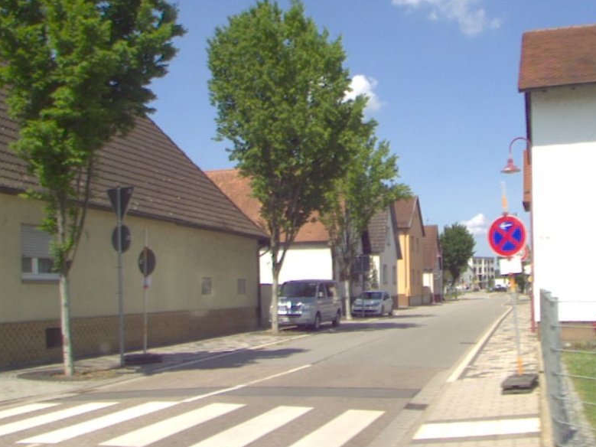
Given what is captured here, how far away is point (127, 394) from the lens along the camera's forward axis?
12106 millimetres

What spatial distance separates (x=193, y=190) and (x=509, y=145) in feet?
37.8

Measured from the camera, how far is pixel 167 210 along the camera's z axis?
24.1 meters

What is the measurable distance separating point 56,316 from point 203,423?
420 inches

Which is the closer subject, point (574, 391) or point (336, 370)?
point (574, 391)

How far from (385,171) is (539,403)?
91.8 feet

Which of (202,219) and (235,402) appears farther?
(202,219)

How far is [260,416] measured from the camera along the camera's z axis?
31.3 feet

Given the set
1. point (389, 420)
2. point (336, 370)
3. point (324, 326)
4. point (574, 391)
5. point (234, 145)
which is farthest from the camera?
point (324, 326)

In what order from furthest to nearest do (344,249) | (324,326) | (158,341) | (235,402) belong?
(344,249) > (324,326) > (158,341) > (235,402)

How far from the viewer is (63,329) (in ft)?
49.5

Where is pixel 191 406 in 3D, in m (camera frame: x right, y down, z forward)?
(-1.47, 2.45, 10.31)

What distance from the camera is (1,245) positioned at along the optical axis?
16.9m

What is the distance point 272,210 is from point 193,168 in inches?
206

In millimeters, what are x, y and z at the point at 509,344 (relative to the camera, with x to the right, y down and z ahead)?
(5855, 3197, 20338)

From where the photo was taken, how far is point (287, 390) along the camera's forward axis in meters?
11.8

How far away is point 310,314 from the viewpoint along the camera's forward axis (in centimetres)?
2835

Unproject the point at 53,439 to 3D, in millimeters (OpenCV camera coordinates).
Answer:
(-2632, 2253, 8085)

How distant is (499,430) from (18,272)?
504 inches

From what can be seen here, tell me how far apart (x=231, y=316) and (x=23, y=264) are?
1181 cm

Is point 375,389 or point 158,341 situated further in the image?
point 158,341

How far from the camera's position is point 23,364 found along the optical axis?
1661 centimetres

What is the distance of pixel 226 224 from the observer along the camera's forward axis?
93.1ft
